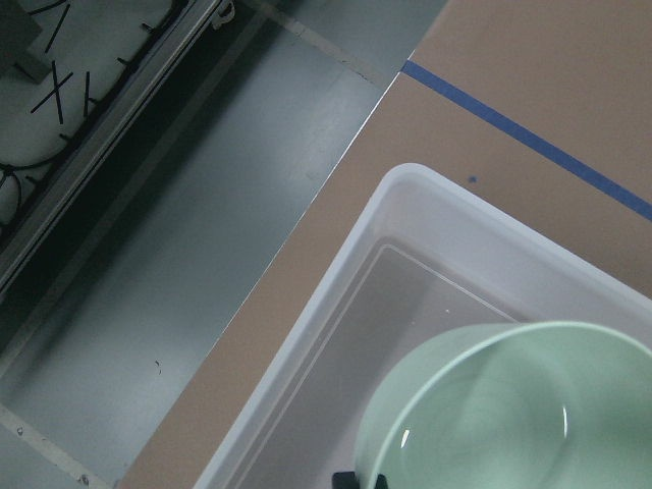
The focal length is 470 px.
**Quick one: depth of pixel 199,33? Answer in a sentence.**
The camera sees pixel 199,33 at a depth of 116.2 centimeters.

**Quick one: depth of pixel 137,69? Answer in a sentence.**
The camera sees pixel 137,69 at a depth of 112.2 centimeters.

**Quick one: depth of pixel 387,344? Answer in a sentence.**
The camera sees pixel 387,344 at a depth of 29.5 centimeters.

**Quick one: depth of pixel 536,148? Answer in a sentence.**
The camera sees pixel 536,148 at a depth of 31.5 centimeters.

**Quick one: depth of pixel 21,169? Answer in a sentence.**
The camera sees pixel 21,169 at a depth of 104.4 centimeters.

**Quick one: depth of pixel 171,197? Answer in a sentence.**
The camera sees pixel 171,197 at a depth of 113.3 centimeters.

